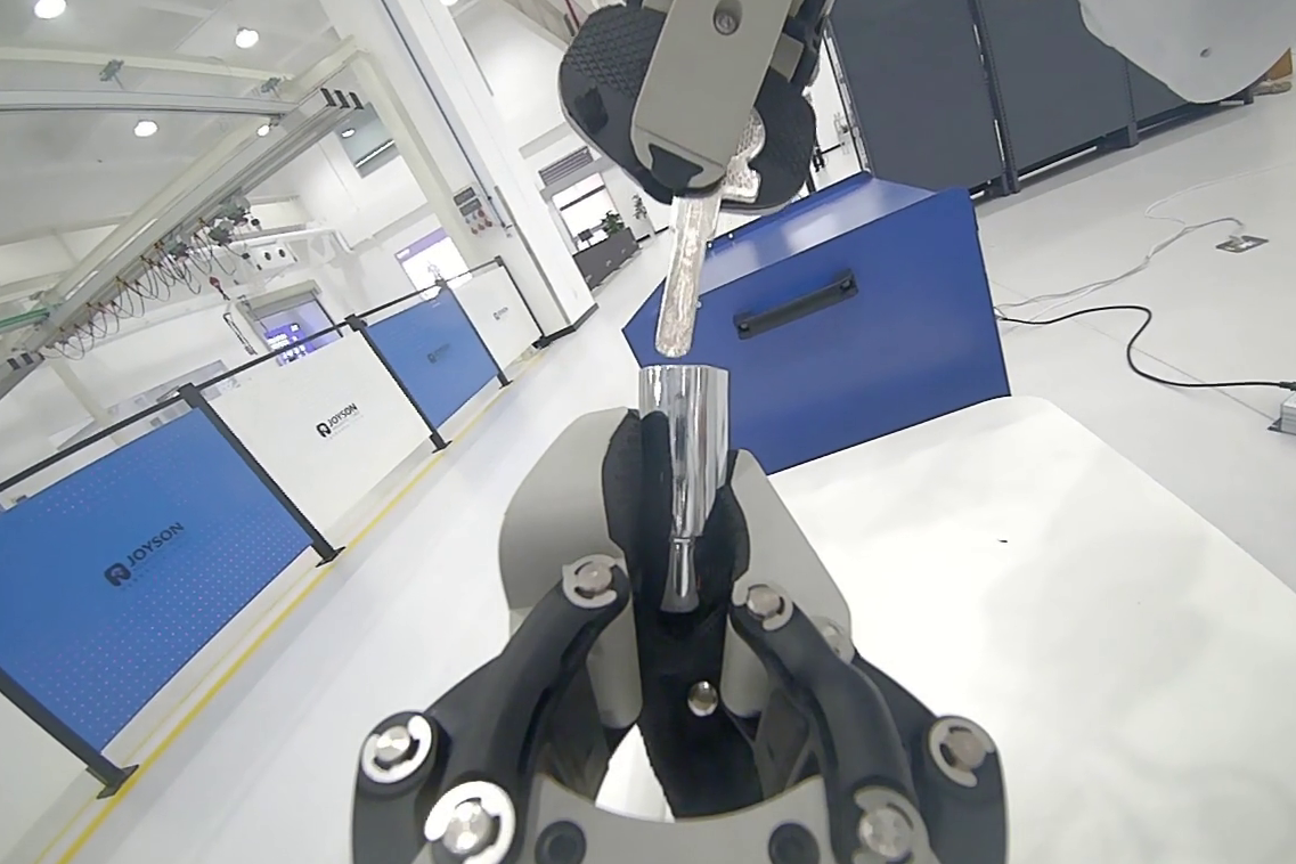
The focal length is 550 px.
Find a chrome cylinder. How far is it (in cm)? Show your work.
Position in the image: (693, 394)
Opposite edges: (683, 364), (688, 612)
Size in the image = sqrt((688 - 683)^2 + (612 - 364)^2) = 248 px
True size: about 5.0 cm
Depth = focal length * true size / size in the image = 550 * 5.0 / 248 = 11.1 cm
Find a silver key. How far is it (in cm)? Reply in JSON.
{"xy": [698, 216], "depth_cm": 11.8}
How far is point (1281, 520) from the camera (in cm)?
93.8
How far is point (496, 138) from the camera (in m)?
5.114
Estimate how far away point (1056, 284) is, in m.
2.180
